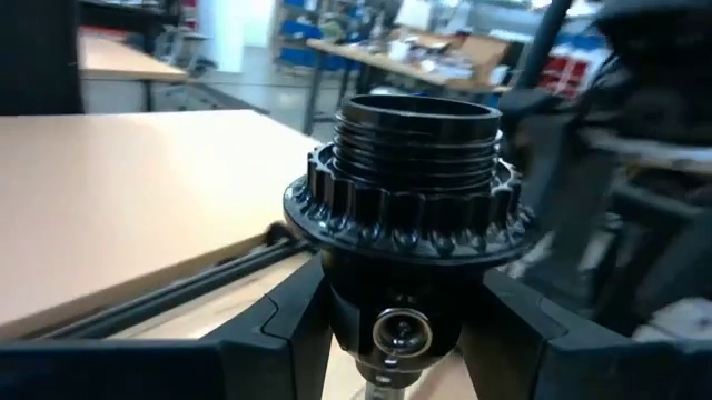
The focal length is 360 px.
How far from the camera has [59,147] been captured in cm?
78.6

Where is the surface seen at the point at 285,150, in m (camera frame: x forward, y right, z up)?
(1.079, -0.221, 0.158)

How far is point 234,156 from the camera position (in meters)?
0.960

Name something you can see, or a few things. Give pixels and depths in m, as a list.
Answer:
- black socket [414, 190]: 0.065 m

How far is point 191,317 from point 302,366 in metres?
0.463

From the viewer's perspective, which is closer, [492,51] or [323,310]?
[323,310]

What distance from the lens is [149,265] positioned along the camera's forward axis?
1.704 feet

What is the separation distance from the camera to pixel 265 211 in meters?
0.732

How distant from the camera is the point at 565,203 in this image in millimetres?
206

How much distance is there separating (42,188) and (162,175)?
0.659 ft

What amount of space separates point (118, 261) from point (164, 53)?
261.7cm

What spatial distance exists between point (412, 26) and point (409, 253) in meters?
3.069

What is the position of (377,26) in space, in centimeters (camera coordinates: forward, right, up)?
(281.0, 14.5, 139.0)

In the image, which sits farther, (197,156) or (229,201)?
(197,156)

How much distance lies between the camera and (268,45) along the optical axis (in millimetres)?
4983

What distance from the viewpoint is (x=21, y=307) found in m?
0.412

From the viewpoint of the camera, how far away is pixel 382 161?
6.5 centimetres

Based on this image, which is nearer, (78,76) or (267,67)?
(78,76)
